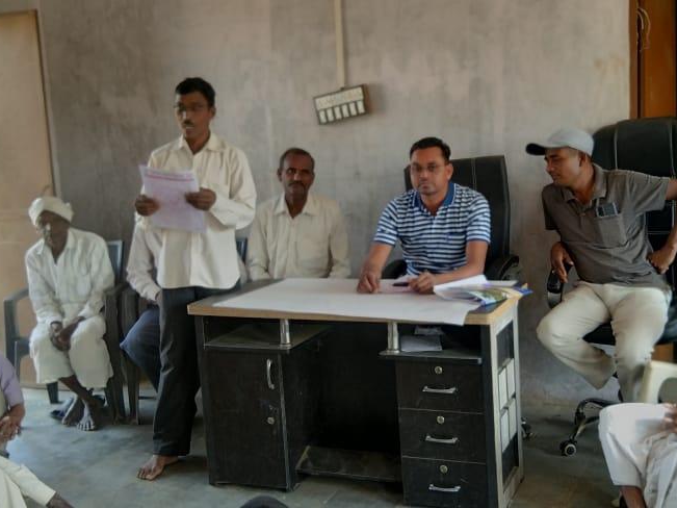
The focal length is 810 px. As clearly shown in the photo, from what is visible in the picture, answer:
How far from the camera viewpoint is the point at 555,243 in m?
3.66

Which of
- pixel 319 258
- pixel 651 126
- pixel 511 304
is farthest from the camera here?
pixel 319 258

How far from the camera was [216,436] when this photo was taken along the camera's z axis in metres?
3.16

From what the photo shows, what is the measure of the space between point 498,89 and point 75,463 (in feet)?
8.51

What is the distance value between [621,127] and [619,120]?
9.8 inches

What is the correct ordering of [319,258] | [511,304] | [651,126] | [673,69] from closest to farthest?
[511,304] < [651,126] < [319,258] < [673,69]

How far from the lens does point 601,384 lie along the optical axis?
326cm

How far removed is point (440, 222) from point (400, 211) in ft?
0.61

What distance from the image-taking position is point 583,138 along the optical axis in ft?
10.5

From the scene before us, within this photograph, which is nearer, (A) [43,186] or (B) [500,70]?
(B) [500,70]

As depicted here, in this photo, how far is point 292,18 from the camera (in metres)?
4.29

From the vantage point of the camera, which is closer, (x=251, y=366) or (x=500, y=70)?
(x=251, y=366)

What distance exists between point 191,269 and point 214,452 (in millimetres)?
721

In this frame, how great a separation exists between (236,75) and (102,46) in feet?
2.98

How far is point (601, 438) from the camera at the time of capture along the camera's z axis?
2535mm

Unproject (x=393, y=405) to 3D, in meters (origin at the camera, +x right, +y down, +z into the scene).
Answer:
(0.22, 0.60, 3.24)

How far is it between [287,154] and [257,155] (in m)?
0.58

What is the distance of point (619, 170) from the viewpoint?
3288mm

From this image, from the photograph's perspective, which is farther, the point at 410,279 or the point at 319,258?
the point at 319,258

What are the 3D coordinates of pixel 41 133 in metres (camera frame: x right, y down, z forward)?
(-1.75, -0.71, 4.86)

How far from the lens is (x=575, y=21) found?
3.70m

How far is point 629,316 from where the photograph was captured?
3.10 m

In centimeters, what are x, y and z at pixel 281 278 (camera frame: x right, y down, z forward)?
(-27, 12, 386)
